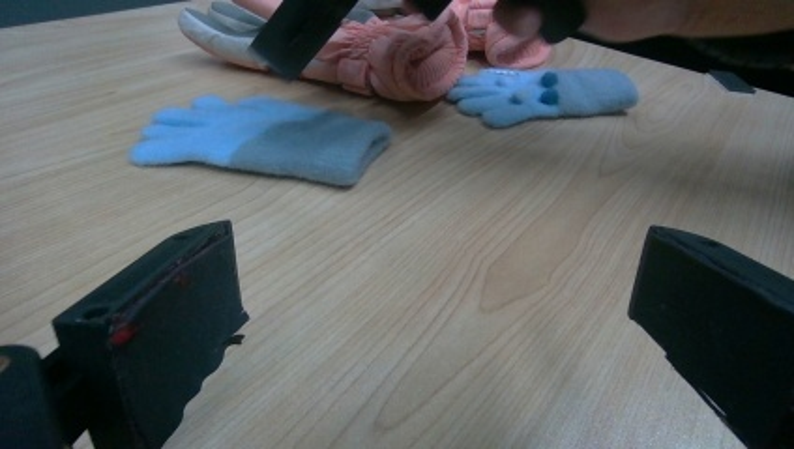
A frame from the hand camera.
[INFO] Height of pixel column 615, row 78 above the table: 0.019 m
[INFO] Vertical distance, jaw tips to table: 0.045 m
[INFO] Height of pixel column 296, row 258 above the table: 0.000 m
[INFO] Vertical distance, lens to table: 0.125 m
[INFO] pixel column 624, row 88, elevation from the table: 0.016 m
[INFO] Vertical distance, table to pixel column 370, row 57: 0.035 m
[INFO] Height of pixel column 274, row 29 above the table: 0.070 m
